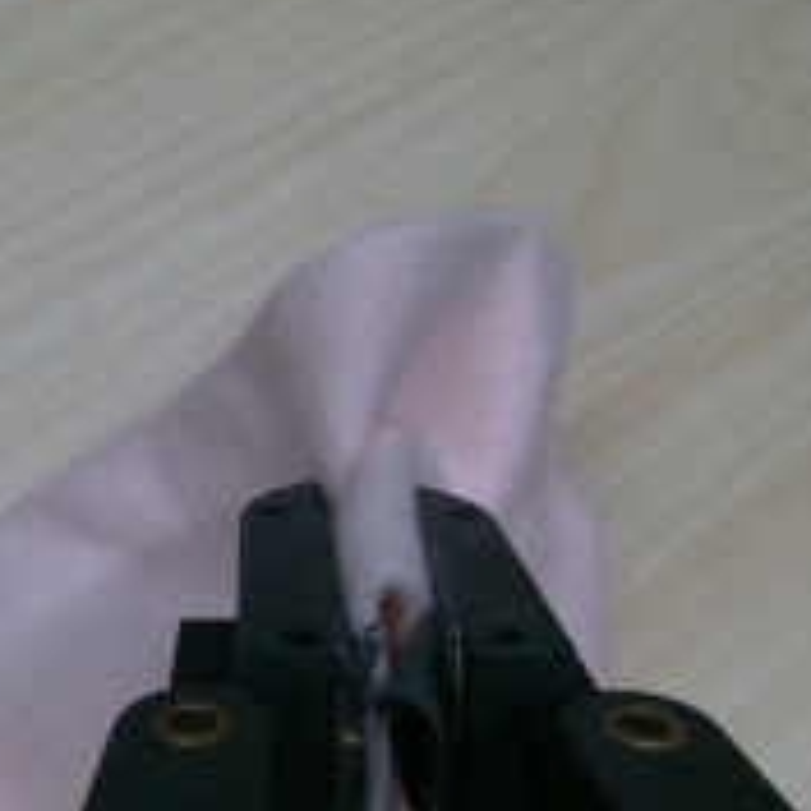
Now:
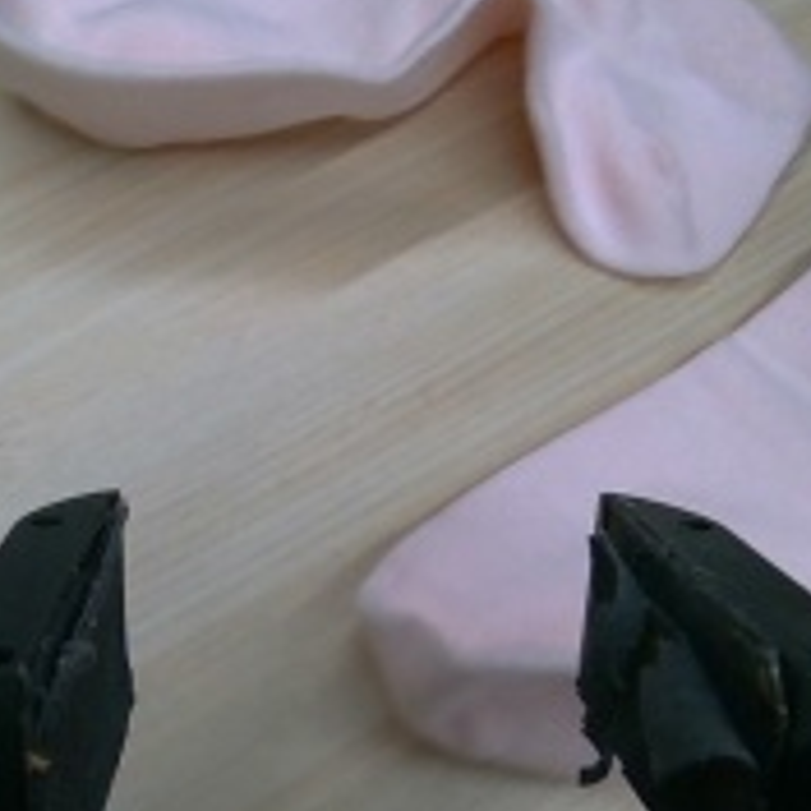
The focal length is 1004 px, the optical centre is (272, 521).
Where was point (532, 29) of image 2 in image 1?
hidden
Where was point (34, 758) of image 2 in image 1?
on the gripper
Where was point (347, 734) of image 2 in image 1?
out of view
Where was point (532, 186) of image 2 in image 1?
hidden
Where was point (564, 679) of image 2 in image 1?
out of view
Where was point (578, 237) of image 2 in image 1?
out of view
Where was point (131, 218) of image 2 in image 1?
out of view
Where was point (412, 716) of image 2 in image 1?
out of view
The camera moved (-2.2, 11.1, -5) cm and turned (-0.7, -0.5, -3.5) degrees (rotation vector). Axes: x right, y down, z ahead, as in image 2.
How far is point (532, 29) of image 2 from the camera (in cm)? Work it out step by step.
Same point in image 1: hidden, so can't triangulate
Depth ≈ 19.8 cm
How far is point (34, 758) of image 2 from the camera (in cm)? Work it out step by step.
Same point in image 1: it moves with the camera, so can't triangulate
Depth ≈ 7.3 cm
